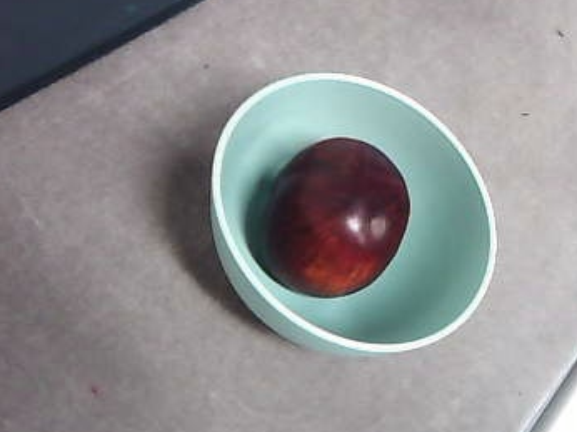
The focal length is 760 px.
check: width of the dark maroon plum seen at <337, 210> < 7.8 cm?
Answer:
Yes
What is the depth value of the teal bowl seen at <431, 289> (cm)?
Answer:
32.7 cm.
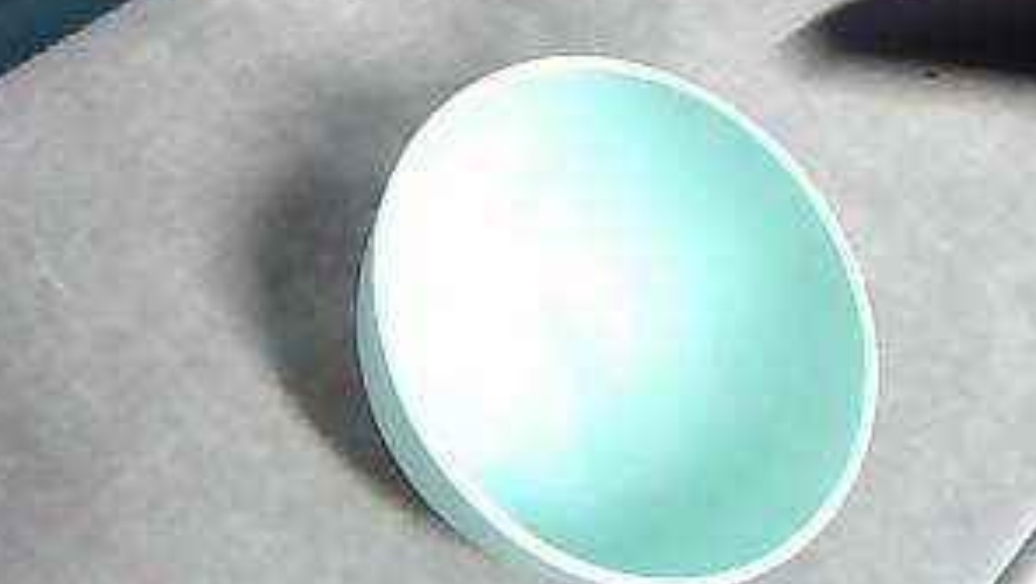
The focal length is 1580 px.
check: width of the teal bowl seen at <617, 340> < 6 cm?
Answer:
No
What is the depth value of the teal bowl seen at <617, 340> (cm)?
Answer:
40.0 cm.
